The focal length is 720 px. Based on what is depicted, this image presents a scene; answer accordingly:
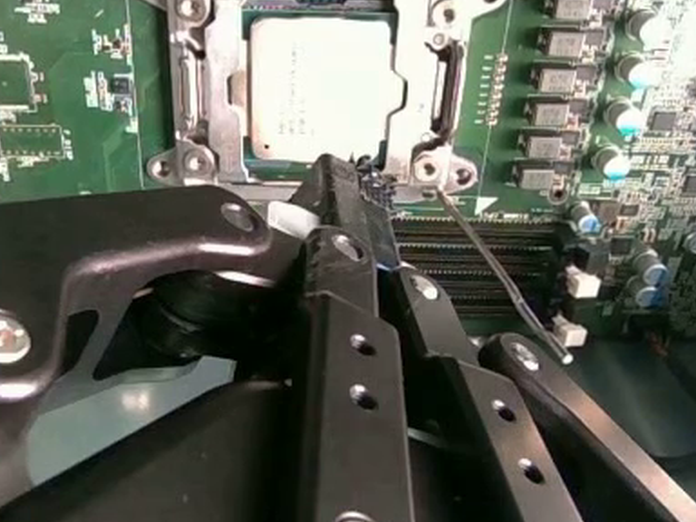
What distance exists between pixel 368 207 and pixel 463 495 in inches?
2.85

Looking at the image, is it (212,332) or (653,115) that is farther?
(653,115)

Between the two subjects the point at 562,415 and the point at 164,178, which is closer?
the point at 562,415

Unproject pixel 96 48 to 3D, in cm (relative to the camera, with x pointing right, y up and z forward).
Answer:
(-7.2, 6.1, 19.9)

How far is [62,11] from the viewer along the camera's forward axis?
0.635 ft

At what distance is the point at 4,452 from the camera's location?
6.8 centimetres

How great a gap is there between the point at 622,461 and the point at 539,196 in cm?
14.3

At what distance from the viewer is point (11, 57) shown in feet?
0.65

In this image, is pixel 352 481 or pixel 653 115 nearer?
pixel 352 481

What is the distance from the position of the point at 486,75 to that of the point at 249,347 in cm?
13.2

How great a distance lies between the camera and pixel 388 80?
0.20 metres

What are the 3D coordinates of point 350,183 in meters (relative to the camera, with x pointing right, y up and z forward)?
(0.000, 0.017, 0.159)

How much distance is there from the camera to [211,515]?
6.8 centimetres

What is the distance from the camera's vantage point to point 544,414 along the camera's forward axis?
0.11 meters

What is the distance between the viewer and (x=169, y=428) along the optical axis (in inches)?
3.01

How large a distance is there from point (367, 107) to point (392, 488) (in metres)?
0.15

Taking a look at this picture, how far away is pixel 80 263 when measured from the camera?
8.5cm
